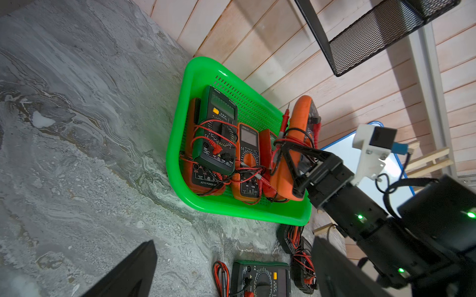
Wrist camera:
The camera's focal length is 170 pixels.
Describe the move, relative to the hand, that would put the fingertips at the green-edged multimeter at <219, 107>. Answer: left by 3.0 centimetres, then up by 1.1 centimetres, then forward by 27.2 centimetres
What's the move from fingertips to the green basket at <205, 72>, per gripper axis? Answer: left by 5.4 centimetres, then up by 7.1 centimetres, then forward by 29.0 centimetres
Is the orange multimeter at <199, 177> less than 27 centimetres from where the fingers end? True or false? Answer: true
